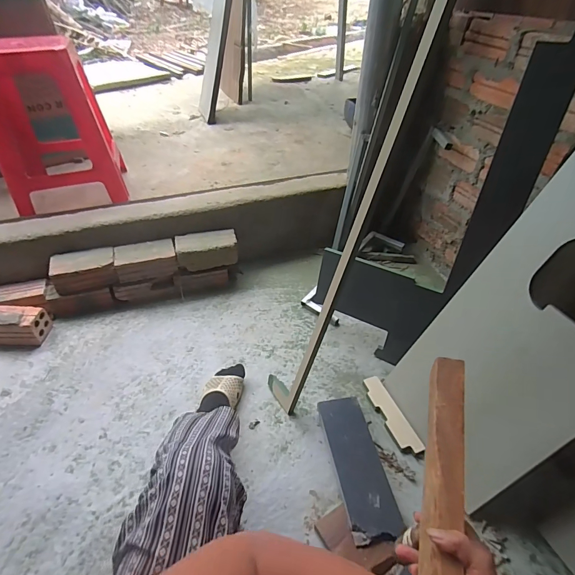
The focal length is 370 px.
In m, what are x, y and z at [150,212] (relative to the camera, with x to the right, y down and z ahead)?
(-0.425, -0.232, 1.132)

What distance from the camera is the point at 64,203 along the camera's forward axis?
1.316 m

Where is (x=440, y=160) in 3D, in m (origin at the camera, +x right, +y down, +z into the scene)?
(0.485, -0.400, 1.156)

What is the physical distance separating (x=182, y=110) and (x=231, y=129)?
48.8 cm

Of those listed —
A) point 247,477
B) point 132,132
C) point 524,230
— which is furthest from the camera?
point 132,132

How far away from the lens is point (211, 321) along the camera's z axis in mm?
1094

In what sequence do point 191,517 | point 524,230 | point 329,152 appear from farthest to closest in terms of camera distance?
point 329,152 → point 524,230 → point 191,517

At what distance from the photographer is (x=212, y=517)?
1.271 ft

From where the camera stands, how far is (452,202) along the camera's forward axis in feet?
3.793

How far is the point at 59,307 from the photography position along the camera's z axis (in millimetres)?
1076

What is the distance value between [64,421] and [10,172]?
767 mm

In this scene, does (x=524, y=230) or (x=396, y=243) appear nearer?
(x=524, y=230)

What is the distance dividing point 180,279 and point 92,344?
1.010ft

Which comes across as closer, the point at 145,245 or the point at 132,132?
the point at 145,245

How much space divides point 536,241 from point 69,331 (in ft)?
3.822

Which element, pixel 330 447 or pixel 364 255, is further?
pixel 364 255

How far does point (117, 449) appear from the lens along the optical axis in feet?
2.612

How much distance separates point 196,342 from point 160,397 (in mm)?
187

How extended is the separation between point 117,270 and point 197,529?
2.822 ft

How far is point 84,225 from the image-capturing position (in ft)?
3.595

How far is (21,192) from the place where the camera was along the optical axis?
113.6 centimetres

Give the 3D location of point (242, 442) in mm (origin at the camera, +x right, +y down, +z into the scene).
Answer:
(-99, 344, 809)

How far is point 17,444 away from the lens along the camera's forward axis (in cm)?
80.3
